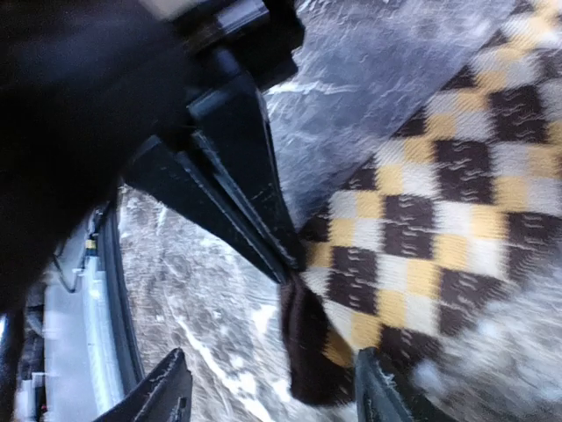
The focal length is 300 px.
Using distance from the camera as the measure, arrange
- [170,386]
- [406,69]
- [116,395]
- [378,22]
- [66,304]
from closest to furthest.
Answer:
[170,386] < [406,69] < [378,22] < [116,395] < [66,304]

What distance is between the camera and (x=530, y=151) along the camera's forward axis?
0.258 feet

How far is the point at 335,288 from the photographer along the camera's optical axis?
0.386ft

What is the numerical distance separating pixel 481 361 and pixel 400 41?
0.501ft

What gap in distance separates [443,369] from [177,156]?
0.359 ft

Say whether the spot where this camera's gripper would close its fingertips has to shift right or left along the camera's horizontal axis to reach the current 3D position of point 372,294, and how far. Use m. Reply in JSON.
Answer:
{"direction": "right", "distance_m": 0.037}

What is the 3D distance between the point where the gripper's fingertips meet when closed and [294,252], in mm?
43

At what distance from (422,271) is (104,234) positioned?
1.290 feet

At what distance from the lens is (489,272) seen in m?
0.080

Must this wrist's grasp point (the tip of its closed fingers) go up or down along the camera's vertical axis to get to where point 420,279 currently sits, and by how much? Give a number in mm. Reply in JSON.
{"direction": "up", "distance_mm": 28}

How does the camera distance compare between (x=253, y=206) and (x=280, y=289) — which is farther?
(x=280, y=289)

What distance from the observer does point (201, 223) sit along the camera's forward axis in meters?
0.101

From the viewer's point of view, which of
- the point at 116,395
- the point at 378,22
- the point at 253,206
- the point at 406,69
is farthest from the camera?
the point at 116,395

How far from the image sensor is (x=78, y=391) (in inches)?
11.47

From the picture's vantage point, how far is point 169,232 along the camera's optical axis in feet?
0.768

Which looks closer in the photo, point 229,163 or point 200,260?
point 229,163

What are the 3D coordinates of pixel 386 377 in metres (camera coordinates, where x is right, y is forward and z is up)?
(0.032, 0.072, -0.047)

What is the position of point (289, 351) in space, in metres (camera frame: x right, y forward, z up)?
(0.007, 0.123, -0.061)

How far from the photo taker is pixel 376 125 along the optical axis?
0.131 metres

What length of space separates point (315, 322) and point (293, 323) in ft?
0.037

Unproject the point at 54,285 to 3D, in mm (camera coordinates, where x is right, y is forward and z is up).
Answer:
(-545, 599, -183)

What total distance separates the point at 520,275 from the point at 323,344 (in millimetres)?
79

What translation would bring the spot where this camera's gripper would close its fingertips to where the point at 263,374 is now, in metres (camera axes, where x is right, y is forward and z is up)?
(-0.005, 0.033, -0.024)

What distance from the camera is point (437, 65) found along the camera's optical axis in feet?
0.379

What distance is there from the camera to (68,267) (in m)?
0.490

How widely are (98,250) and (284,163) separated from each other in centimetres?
33.6

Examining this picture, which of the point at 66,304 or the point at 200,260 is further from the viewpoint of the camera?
the point at 66,304
